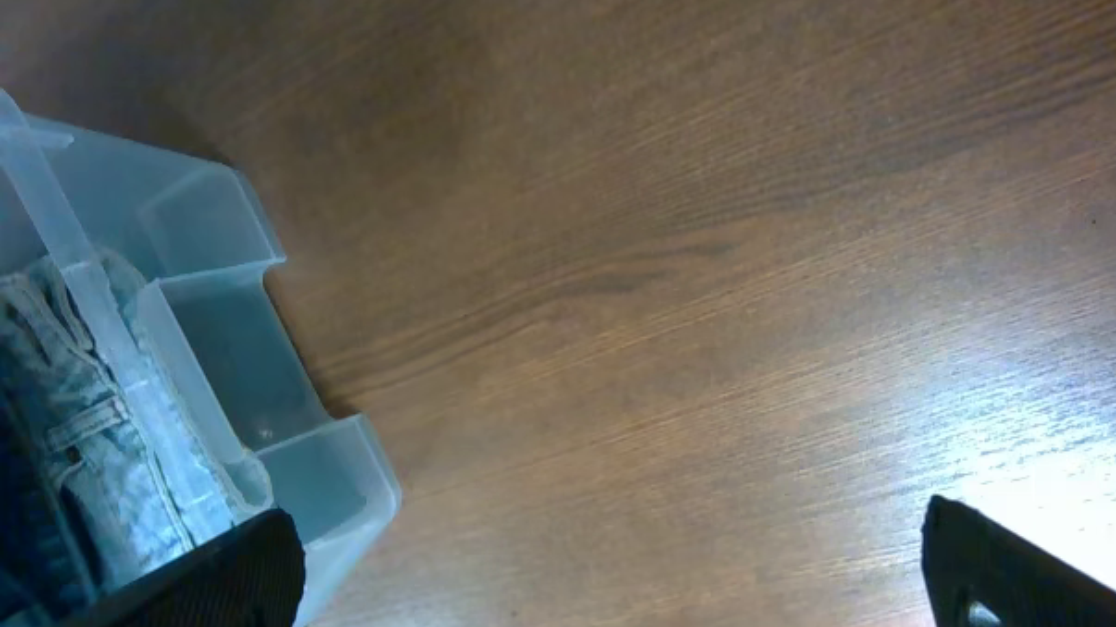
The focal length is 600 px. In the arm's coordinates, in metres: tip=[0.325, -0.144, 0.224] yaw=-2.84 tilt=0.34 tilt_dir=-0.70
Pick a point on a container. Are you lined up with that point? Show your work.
Container: at (100, 193)
Where the gripper would land: (671, 327)
Error right in the image ≈ -0.282 m
Error up in the image ≈ 0.070 m
Image right, in the arm's axes = (cos(yaw), sin(yaw)) = (cos(-2.84), sin(-2.84)) = (-0.955, -0.297)
Image up, in the arm's axes = (-sin(yaw), cos(yaw)) = (0.297, -0.955)
Move = error right × image right + error up × image up = -0.282 × (-0.955, -0.297) + 0.070 × (0.297, -0.955) = (0.290, 0.017) m
New position = tip + move = (0.325, -0.144) + (0.290, 0.017) = (0.615, -0.127) m
Length of the move = √(0.290² + 0.017²) = 0.290 m
Lined up (within 0.02 m)? 0.290 ≥ 0.02, so no
